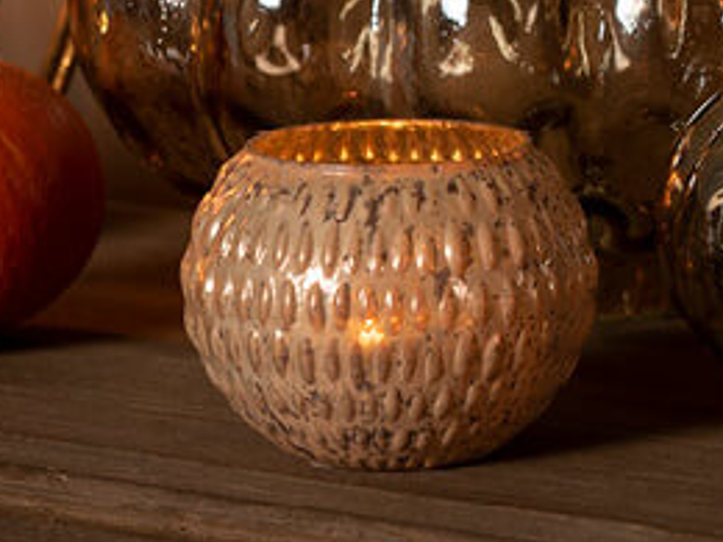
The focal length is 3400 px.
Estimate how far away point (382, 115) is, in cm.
81.3
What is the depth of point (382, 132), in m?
0.797
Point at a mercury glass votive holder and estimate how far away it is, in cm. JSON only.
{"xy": [390, 290], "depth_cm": 72.1}
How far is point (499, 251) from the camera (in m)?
0.729
